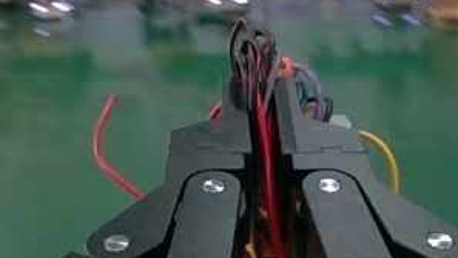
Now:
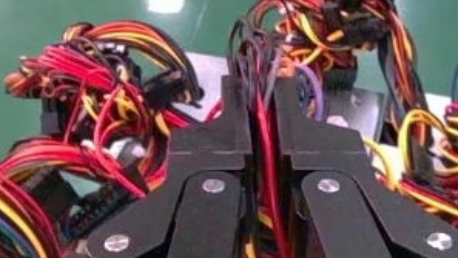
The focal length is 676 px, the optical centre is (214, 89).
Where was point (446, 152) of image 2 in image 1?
out of view
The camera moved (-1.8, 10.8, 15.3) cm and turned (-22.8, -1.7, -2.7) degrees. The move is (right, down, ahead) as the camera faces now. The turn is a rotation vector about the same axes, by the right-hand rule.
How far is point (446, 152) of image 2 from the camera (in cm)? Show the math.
Match in image 1: out of view, so can't triangulate
Depth by eye ≈ 31.2 cm
